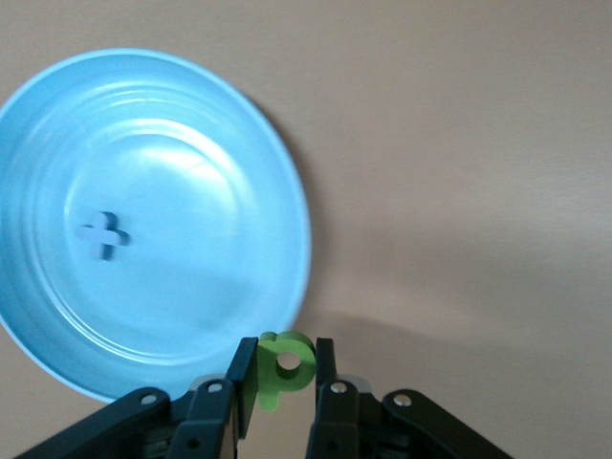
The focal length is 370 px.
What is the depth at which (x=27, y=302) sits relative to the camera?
0.23m

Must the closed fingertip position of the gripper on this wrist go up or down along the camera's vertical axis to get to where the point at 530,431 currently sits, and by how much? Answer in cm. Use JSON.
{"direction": "down", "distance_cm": 5.3}

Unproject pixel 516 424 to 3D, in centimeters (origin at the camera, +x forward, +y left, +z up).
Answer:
(21.5, -12.2, -11.1)

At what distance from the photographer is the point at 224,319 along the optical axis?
22.2 centimetres

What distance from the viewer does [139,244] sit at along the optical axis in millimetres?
224

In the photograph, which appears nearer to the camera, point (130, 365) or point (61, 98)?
point (61, 98)

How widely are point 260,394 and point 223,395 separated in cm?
4.0

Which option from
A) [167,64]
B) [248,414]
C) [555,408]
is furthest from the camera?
[555,408]

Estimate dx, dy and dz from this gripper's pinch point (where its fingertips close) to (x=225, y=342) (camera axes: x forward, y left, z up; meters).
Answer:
(0.056, 0.040, -0.003)

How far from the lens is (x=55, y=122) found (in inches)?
8.45

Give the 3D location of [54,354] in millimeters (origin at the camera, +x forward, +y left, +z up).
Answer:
(225, 156, -74)

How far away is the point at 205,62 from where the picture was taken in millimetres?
210

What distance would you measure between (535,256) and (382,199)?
89mm

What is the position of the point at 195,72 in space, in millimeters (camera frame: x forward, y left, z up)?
(183, 56, 80)

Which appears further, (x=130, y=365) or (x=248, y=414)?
(x=130, y=365)

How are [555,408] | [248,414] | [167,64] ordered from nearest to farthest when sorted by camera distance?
[248,414] → [167,64] → [555,408]

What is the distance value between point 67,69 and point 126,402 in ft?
0.58

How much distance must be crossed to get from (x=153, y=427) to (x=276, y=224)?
0.12m

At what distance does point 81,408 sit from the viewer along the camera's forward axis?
0.25 meters

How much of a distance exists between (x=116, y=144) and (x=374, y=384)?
0.21m

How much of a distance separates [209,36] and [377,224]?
5.58 inches

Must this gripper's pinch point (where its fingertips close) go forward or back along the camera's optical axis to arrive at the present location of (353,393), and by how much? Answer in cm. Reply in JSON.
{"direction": "back", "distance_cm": 4.9}

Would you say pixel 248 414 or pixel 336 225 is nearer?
pixel 248 414

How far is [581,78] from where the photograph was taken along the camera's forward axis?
187 mm

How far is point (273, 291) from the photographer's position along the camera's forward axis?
0.21 metres

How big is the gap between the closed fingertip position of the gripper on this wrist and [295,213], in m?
0.08

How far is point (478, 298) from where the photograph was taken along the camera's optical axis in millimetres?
208
